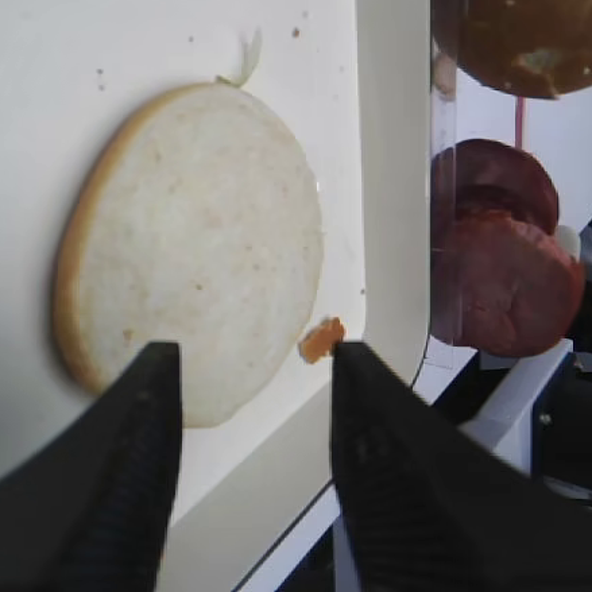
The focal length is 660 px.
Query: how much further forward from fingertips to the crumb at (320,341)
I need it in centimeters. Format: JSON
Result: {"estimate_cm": 11.0}
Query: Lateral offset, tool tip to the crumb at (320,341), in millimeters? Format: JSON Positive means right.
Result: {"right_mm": 25}
